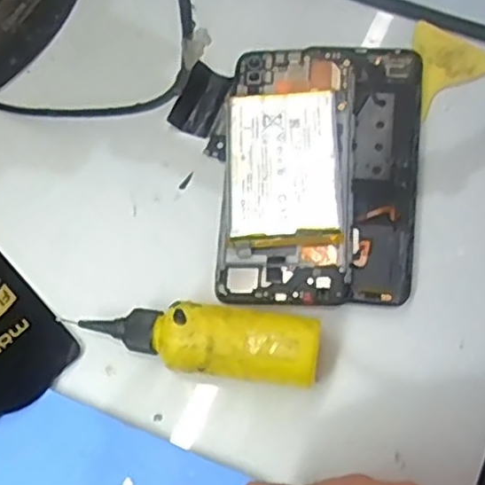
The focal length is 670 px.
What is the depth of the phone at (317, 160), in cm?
38.2
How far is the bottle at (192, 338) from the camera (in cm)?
33.9
